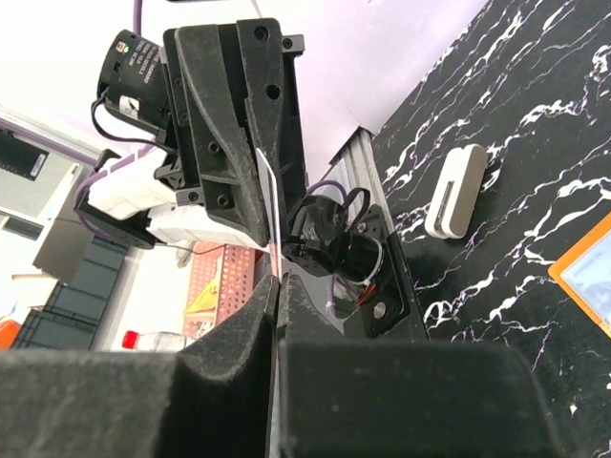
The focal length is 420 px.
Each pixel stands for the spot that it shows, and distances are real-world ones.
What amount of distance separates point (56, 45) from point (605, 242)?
0.756 metres

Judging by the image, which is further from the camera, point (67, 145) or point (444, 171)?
point (67, 145)

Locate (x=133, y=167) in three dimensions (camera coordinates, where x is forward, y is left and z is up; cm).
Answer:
(44.4, 18.6, 6.6)

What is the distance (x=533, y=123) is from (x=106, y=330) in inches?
92.69

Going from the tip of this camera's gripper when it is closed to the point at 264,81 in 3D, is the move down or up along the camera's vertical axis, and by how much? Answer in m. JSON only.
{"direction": "up", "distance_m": 0.092}

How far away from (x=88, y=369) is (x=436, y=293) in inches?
17.28

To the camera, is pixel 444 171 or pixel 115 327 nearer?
pixel 444 171

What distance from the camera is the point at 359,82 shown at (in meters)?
0.700

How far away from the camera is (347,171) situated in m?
0.746

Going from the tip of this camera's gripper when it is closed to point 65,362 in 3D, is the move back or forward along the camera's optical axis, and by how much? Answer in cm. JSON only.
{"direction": "back", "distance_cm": 11.7}

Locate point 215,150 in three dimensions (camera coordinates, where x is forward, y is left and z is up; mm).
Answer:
(219, 48, 42)

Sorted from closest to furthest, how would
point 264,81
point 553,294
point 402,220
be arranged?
1. point 264,81
2. point 553,294
3. point 402,220

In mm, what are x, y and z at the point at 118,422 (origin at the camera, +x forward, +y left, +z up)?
(32, 15, -15)

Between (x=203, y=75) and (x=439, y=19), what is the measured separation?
0.553 m

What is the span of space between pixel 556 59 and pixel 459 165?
5.61 inches

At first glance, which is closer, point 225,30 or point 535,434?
point 535,434

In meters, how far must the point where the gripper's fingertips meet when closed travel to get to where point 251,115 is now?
0.090

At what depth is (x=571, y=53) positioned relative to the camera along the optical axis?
1.357 ft

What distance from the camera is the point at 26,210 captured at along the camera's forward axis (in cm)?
275.6

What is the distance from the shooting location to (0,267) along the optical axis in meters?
2.521

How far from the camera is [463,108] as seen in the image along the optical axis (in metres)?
0.527

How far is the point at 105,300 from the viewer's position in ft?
7.731

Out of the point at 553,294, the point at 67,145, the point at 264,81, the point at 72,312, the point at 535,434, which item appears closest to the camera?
the point at 535,434

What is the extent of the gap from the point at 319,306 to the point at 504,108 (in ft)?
1.209

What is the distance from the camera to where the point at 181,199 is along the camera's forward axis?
24.3 cm

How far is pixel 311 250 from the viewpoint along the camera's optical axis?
1.528 feet

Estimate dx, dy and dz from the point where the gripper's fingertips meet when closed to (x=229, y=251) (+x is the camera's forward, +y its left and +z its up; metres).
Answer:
(0.770, 0.159, -0.031)
